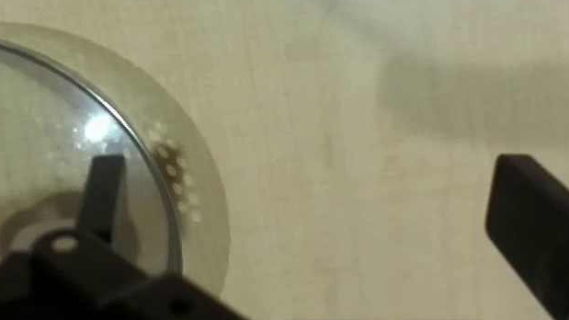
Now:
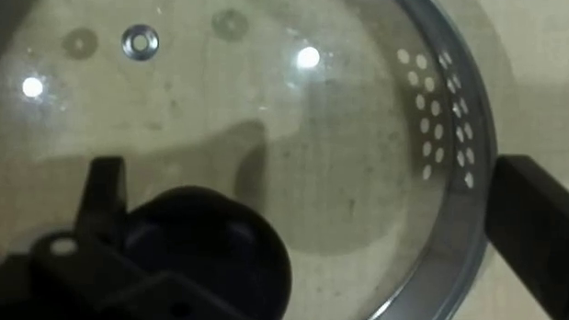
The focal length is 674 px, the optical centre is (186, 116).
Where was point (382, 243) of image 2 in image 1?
hidden
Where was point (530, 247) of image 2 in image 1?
on the gripper
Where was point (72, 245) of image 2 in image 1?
on the gripper
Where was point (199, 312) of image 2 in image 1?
on the gripper
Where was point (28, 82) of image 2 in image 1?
out of view
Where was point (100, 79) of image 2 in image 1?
out of view
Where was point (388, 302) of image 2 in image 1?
out of view
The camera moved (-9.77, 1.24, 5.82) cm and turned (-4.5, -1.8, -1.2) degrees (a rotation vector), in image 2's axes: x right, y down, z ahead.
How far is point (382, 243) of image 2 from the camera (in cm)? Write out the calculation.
Same point in image 1: hidden, so can't triangulate
Depth ≈ 26.7 cm
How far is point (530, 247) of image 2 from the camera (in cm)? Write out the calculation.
Same point in image 1: it moves with the camera, so can't triangulate
Depth ≈ 14.2 cm
